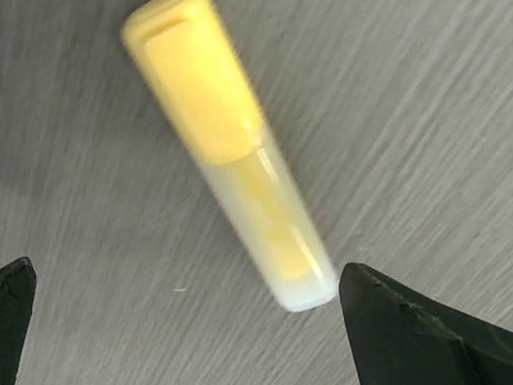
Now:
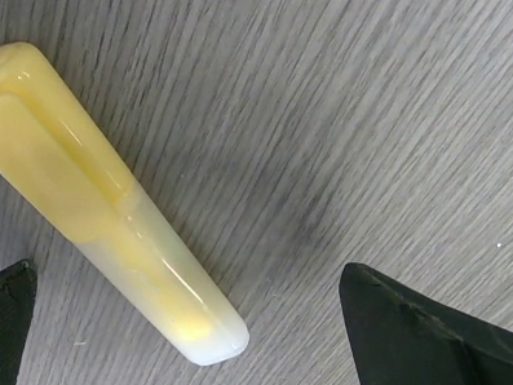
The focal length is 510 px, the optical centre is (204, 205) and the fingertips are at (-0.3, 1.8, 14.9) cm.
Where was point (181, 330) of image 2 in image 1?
[282, 269]
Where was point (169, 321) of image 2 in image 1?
[273, 258]
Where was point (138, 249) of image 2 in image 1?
[260, 181]
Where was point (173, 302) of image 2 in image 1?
[280, 239]
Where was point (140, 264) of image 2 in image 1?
[259, 195]
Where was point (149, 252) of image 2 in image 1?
[269, 185]
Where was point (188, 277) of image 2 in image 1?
[296, 215]
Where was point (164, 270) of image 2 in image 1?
[279, 204]
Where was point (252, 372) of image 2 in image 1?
[331, 333]
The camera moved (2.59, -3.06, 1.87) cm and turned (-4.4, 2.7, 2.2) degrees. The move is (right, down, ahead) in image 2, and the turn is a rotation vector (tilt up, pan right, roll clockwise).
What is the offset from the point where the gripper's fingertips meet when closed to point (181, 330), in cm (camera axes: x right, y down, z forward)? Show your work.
In image 1: (282, 269)
Lens distortion: small
Corrected for the turn = (282, 269) rotated by (4.4, -2.7, -2.2) degrees = (259, 227)
Parallax in y = 227 - 330 = -103 px
Pixels from centre = 227 - 205 = 22 px
Depth = (focal length * move down - pixels from centre * move ahead) / parallax = (510 * (-3.06) - 22 * 1.87) / (-103) = (-1560.6 - 41.14) / (-103) = -1601.74 / (-103) = 15.6 cm
Right of the camera = (x - centre x) * depth / focal length = (181 - 204) * 15.6 / 510 = -0.7 cm
Down from the camera = (y - centre y) * depth / focal length = (330 - 205) * 15.6 / 510 = 3.8 cm
From the fingertips = (right, down, depth) - fingertips = (-0.7, 3.8, 15.6) - (-0.3, 1.8, 14.9) = (-0.4, 2.0, 0.7) cm
Between the fingers? maybe
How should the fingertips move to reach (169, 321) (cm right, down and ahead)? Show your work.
In image 1: (273, 258)
Lens distortion: small
Corrected for the turn = (273, 258) rotated by (4.4, -2.7, -2.2) degrees = (250, 216)
Parallax in y = 216 - 321 = -105 px
Pixels from centre = 216 - 205 = 11 px
Depth = (focal length * move down - pixels from centre * move ahead) / parallax = (510 * (-3.06) - 11 * 1.87) / (-105) = (-1560.6 - 20.57) / (-105) = -1581.17 / (-105) = 15.1 cm
Right of the camera = (x - centre x) * depth / focal length = (169 - 204) * 15.1 / 510 = -1.0 cm
Down from the camera = (y - centre y) * depth / focal length = (321 - 205) * 15.1 / 510 = 3.4 cm
From the fingertips = (right, down, depth) - fingertips = (-1.0, 3.4, 15.1) - (-0.3, 1.8, 14.9) = (-0.7, 1.6, 0.2) cm
Between the fingers? maybe
